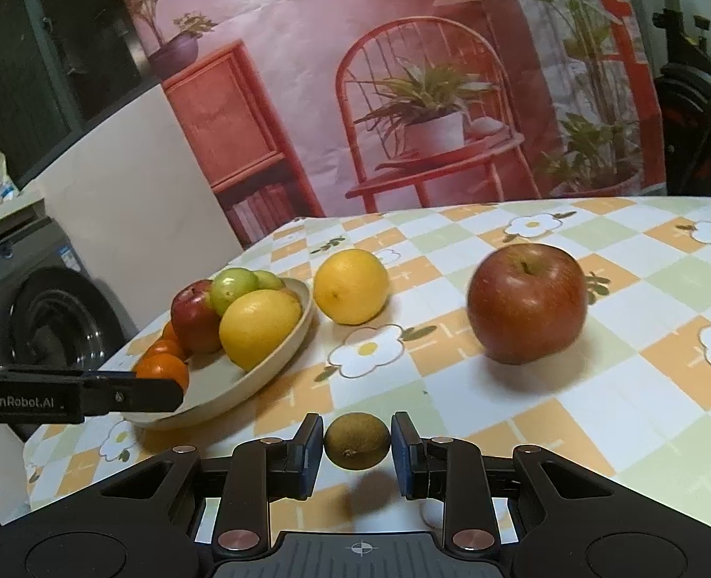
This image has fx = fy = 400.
(1) What distance separates the printed backdrop located at (429, 89) from the washing machine located at (28, 309) (centimetres)?
Solution: ~118.8 cm.
(2) Which of the two, the kiwi located at (357, 441) or the printed backdrop located at (429, 89), is further from the camera?
Solution: The printed backdrop.
(3) depth of the washing machine located at (28, 309)
(Unit: centimetres)
Solution: ~84.2 cm.
(4) Please compute the straight-line distance between the surface at (458, 369) and the kiwi located at (357, 441). (Unit: centimetres)
Solution: ~11.2 cm.
(5) How far apart, point to point, are the surface at (424, 274) and the surface at (468, 460) (centimetres)?
Solution: ~26.4 cm.
(6) How much distance separates the camera from the surface at (95, 113) (centimetres)?
Solution: ~113.2 cm.
(7) Judging from the image, how far is the surface at (171, 72) from the surface at (95, 113) (centimetres)?
Solution: ~68.2 cm.
(8) How much distance separates the camera from the surface at (515, 407) (centimetres)?
Solution: ~17.9 cm.
